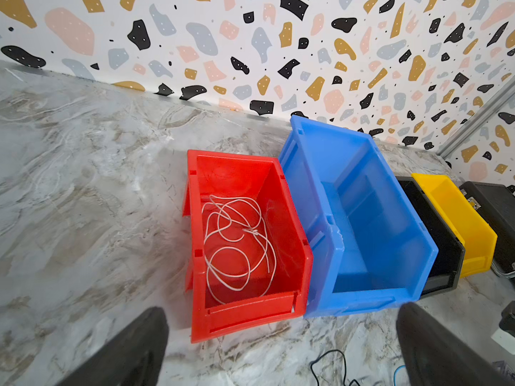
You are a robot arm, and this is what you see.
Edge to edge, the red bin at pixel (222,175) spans 120 mm.
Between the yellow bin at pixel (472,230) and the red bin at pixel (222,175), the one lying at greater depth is the yellow bin.
